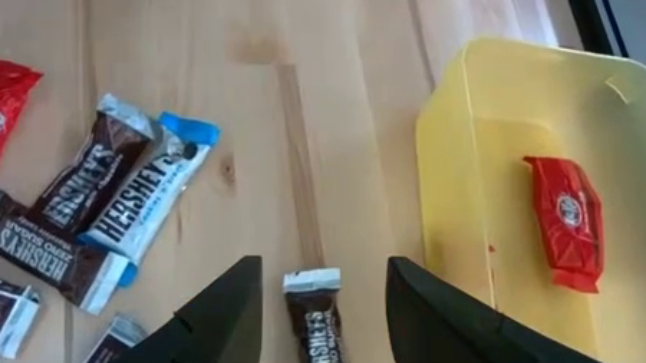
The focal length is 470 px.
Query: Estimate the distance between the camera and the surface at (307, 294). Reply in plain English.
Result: I'd say 237 mm.
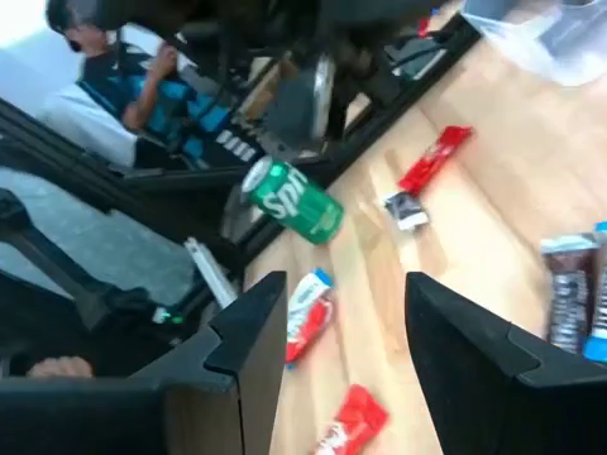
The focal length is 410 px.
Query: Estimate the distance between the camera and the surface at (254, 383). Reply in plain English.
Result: I'd say 66 mm.
